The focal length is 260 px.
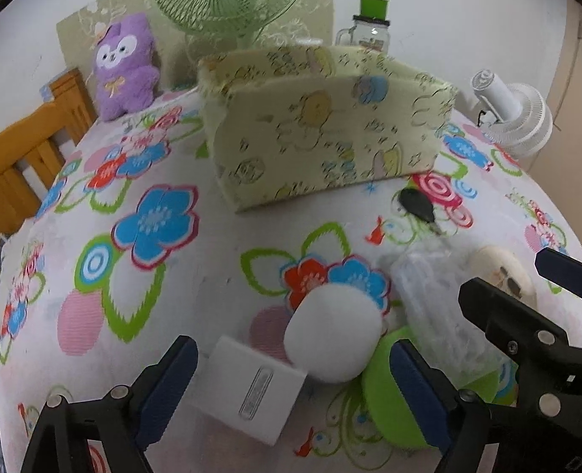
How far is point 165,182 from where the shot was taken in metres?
0.235

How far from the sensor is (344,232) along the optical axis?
188 mm

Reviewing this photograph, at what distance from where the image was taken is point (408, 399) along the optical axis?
0.261 ft

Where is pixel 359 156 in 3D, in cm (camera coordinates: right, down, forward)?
(5.2, -6.3, 18.9)

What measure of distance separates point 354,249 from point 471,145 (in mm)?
287

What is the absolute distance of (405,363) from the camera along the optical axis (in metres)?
0.088

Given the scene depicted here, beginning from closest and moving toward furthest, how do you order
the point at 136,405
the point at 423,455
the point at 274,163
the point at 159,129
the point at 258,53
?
the point at 136,405 < the point at 423,455 < the point at 274,163 < the point at 258,53 < the point at 159,129

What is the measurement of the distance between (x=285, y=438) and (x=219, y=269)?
0.114 meters

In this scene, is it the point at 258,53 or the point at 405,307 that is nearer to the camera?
the point at 405,307

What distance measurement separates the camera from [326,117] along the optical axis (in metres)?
0.152

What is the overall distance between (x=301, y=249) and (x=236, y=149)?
80 millimetres

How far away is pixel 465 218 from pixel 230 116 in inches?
8.28

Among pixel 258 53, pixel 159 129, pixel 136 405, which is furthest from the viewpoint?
pixel 159 129

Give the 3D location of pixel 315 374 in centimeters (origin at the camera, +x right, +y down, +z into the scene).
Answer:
(1.2, 6.5, 11.1)

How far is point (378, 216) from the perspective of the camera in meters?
0.199

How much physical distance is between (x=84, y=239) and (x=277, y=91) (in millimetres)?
217

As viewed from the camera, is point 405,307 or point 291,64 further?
point 291,64

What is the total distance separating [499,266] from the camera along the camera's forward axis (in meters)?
0.158

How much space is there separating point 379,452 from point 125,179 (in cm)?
33.2

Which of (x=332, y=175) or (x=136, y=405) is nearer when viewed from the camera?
(x=136, y=405)

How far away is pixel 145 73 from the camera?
357 millimetres

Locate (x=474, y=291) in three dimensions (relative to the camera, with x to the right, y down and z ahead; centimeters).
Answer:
(7.7, 2.0, 8.7)

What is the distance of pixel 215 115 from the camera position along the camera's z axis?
0.431 ft
